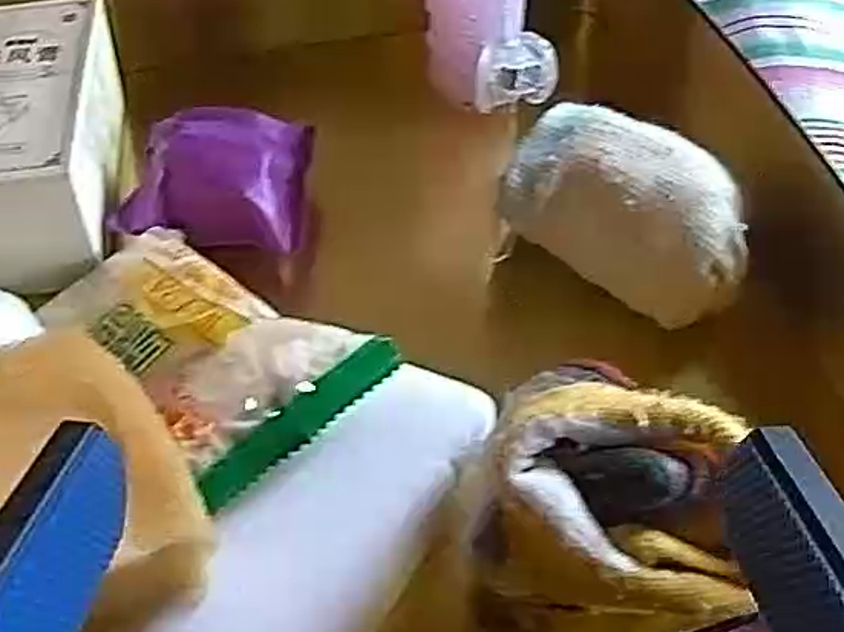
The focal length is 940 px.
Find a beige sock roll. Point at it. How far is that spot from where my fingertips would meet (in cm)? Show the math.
Where the fingertips would meet: pixel (420, 423), depth ≈ 13.1 cm
Beige sock roll: pixel (634, 210), depth ≈ 26.9 cm
Forward = object depth − fingertip depth = 26.9 − 13.1 = 13.8 cm
Right of the fingertips ≈ 6.2 cm
Down from the fingertips ≈ -2.5 cm
Total distance = √(forward² + right² + down²) = √(13.8² + 6.2² + (-2.5)²) = 15.3 cm
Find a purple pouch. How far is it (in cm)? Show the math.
Location: (224, 173)
Opposite edges: (145, 171), (305, 186)
Size in pixels = √((305 − 145)² + (186 − 171)²) = 161 px
Actual size ≈ 5.2 cm
Distance from the camera = focal length × actual size / size in pixels = 940 × 5.2 / 161 = 30.4 cm
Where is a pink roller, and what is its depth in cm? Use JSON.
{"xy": [477, 11], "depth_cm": 32.1}
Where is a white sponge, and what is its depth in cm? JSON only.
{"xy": [328, 547], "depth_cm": 20.1}
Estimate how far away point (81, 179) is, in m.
0.268
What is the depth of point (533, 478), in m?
0.175
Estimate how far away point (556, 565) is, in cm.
17.1
